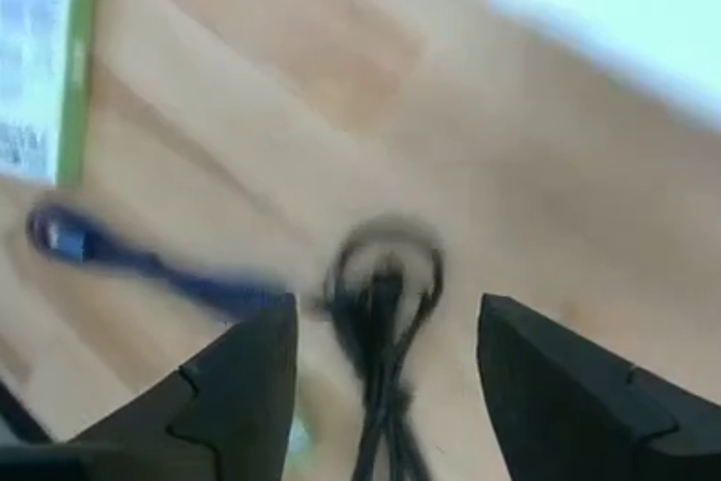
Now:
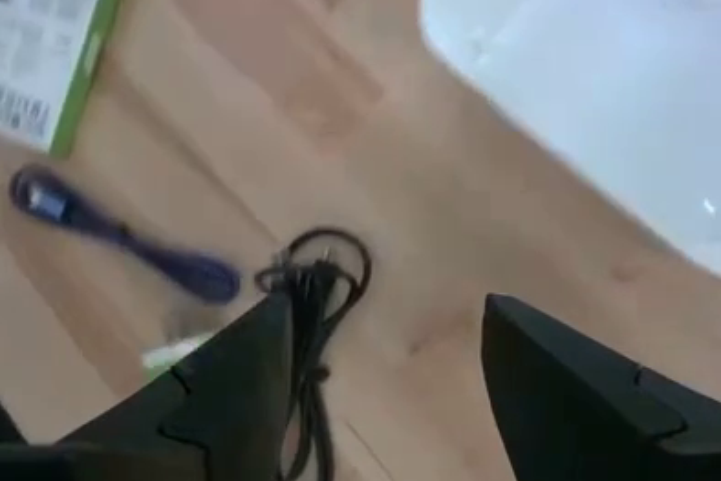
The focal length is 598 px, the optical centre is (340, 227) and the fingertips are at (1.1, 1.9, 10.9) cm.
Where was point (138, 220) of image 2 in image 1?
[166, 245]
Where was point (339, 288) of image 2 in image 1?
[407, 300]
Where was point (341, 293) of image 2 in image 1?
[410, 305]
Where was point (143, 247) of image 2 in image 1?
[179, 277]
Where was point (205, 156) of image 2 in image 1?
[225, 161]
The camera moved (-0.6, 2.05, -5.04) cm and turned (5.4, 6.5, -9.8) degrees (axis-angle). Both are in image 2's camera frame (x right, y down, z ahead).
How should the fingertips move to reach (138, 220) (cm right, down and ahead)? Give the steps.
Same point in image 1: (166, 245)
Lens distortion: small
With the camera's turn undone = (166, 245) rotated by (-5.4, -6.5, 9.8) degrees = (83, 266)
Disparity in x = 83 - 138 = -55 px
Pixels from centre = 83 - 340 = -257 px
Depth = (focal length × move right - pixels from centre × move ahead) / disparity = (598 × (-0.6) - (-257) × (-5.04)) / (-55) = (-358.8 - 1295.28) / (-55) = -1654.08 / (-55) = 30.1 cm
Right of the camera = (x - centre x) × depth / focal length = (138 - 340) × 30.1 / 598 = -10.2 cm
Down from the camera = (y - centre y) × depth / focal length = (220 - 227) × 30.1 / 598 = -0.4 cm
Offset = (right, down, depth) - fingertips = (-10.2, -0.4, 30.1) - (1.1, 1.9, 10.9) = (-11.3, -2.3, 19.2) cm
Would the fingertips close on that exact spot? no
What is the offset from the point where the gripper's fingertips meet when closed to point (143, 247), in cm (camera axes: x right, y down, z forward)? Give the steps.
Same point in image 1: (179, 277)
Lens distortion: small
With the camera's turn undone = (179, 277) rotated by (-5.4, -6.5, 9.8) degrees = (90, 302)
Disparity in y = 302 - 247 = 55 px
Pixels from centre = 302 - 227 = 75 px
Depth = (focal length × move down - pixels from centre × move ahead) / disparity = (598 × 2.05 - 75 × (-5.04)) / 55 = (1225.9 - (-378)) / 55 = 1603.9 / 55 = 29.2 cm
Right of the camera = (x - centre x) × depth / focal length = (143 - 340) × 29.2 / 598 = -9.6 cm
Down from the camera = (y - centre y) × depth / focal length = (247 - 227) × 29.2 / 598 = 1.0 cm
Offset = (right, down, depth) - fingertips = (-9.6, 1.0, 29.2) - (1.1, 1.9, 10.9) = (-10.7, -0.9, 18.3) cm
Would the fingertips close on that exact spot? no
